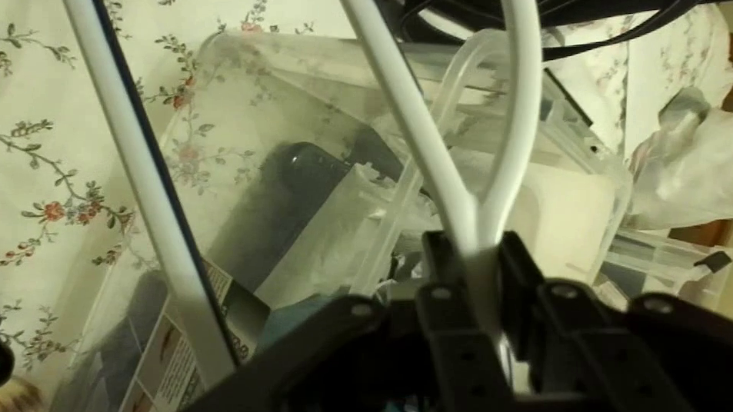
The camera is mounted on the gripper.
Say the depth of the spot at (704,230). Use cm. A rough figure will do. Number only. 148
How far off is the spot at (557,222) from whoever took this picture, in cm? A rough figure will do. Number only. 65
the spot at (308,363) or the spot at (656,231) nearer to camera spot at (308,363)
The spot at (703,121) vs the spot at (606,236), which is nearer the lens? spot at (606,236)
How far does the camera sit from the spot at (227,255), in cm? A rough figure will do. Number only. 55
